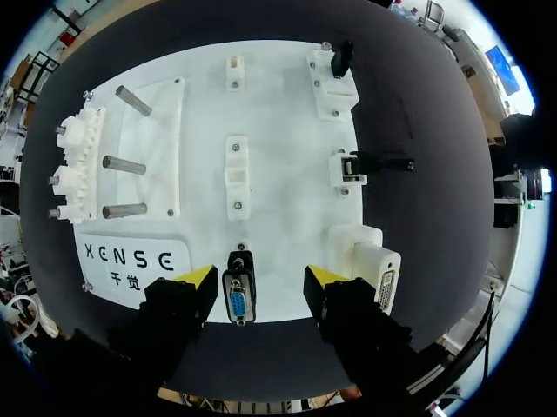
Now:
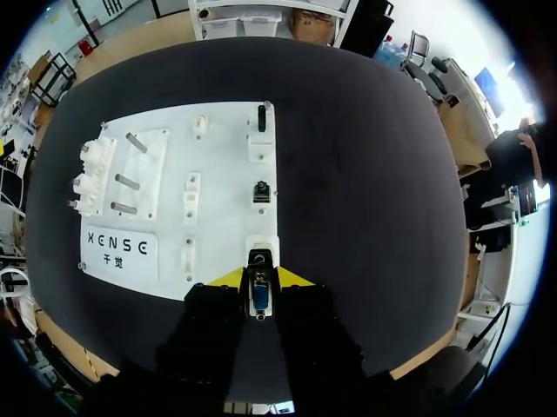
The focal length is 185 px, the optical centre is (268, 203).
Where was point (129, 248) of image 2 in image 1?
[144, 264]
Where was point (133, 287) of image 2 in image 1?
hidden
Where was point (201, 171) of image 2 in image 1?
[246, 134]
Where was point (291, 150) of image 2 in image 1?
[364, 107]
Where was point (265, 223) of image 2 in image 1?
[351, 209]
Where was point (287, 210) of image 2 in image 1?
[369, 187]
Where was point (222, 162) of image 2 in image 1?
[279, 119]
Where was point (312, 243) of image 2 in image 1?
[393, 227]
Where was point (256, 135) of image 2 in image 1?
[330, 81]
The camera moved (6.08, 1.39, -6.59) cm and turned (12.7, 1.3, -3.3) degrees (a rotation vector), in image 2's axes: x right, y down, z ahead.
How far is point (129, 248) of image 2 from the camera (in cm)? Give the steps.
In image 1: (144, 264)
Lens distortion: too large to triangulate
Depth by eye ≈ 17.3 cm
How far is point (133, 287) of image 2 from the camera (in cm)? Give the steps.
In image 1: hidden, so can't triangulate
Depth by eye ≈ 16.4 cm
